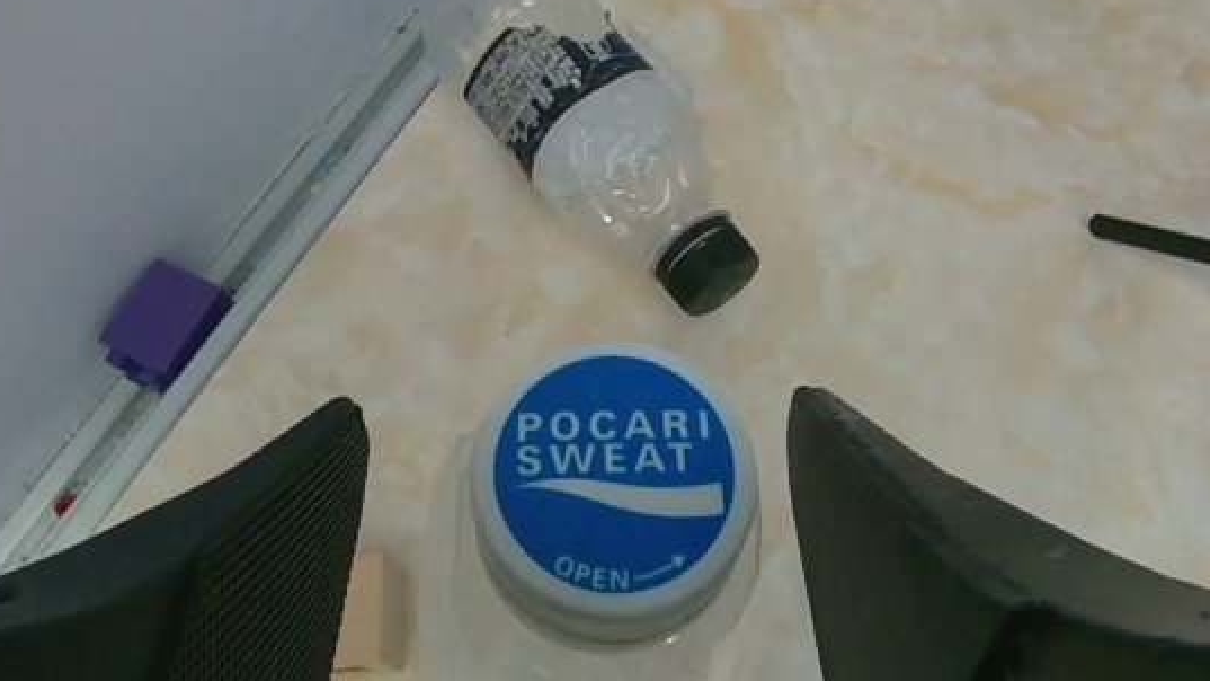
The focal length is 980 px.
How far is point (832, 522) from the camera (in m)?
0.124
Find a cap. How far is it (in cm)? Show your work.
Position in the image: (706, 264)
Opposite edges: (670, 292), (743, 236)
Apparent size = sqrt((743 - 670)^2 + (292 - 236)^2) = 92 px
True size: about 2.9 cm
Distance from the camera = focal length * true size / apparent size = 980 * 2.9 / 92 = 30.9 cm
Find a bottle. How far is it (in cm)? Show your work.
Position in the image: (580, 104)
Opposite edges: (537, 185), (662, 65)
Apparent size = sqrt((662 - 537)^2 + (185 - 65)^2) = 173 px
True size: about 5.7 cm
Distance from the camera = focal length * true size / apparent size = 980 * 5.7 / 173 = 32.3 cm
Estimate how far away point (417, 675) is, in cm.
28.9
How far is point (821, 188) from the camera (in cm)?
35.9
